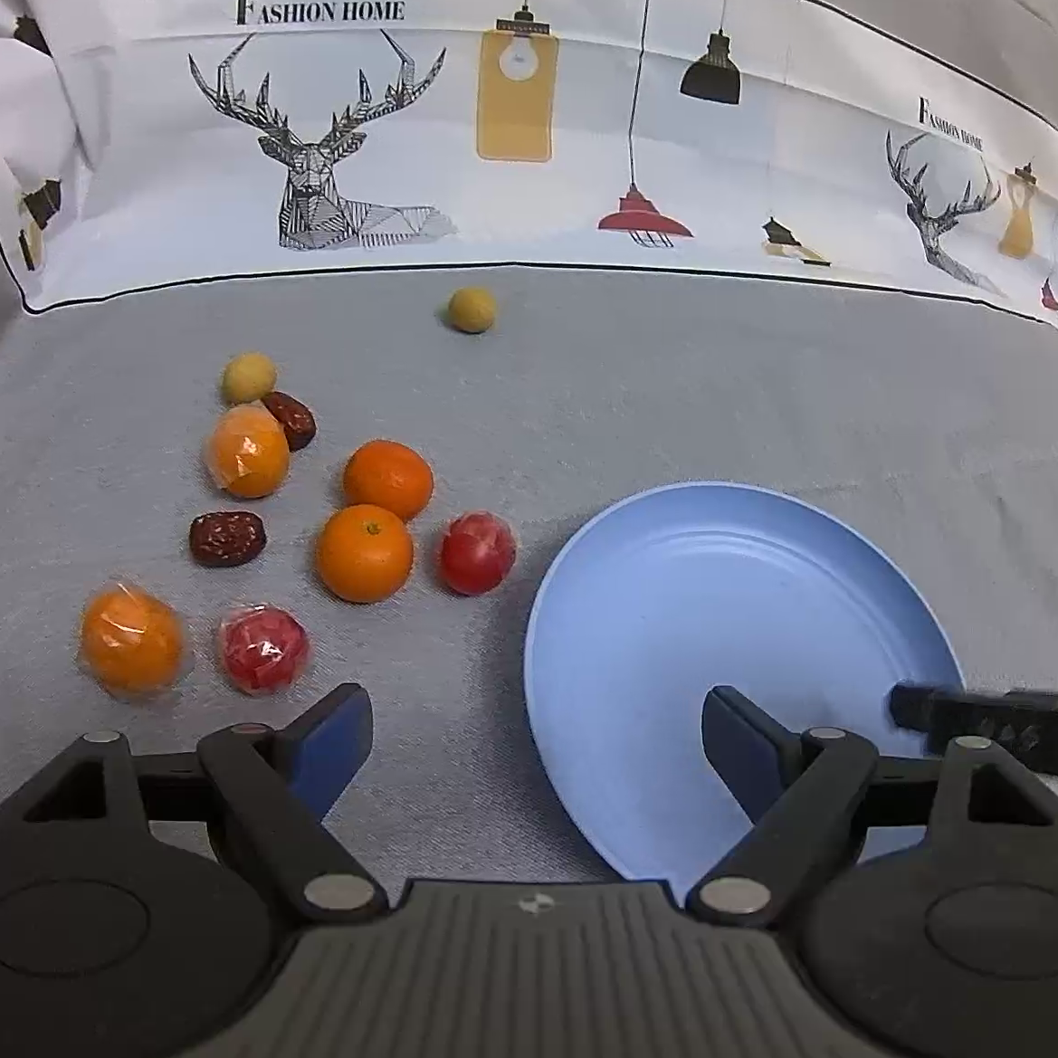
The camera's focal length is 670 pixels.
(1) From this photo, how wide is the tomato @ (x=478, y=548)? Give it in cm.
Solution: I'd put it at 2.9 centimetres.
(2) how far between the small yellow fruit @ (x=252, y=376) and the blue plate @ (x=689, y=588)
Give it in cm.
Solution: That's roughly 22.8 centimetres.
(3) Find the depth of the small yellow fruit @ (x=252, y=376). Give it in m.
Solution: It's about 0.299 metres away.
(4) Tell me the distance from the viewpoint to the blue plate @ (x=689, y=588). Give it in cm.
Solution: It's 28.8 centimetres away.
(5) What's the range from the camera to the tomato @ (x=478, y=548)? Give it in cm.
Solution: The depth is 26.3 centimetres.
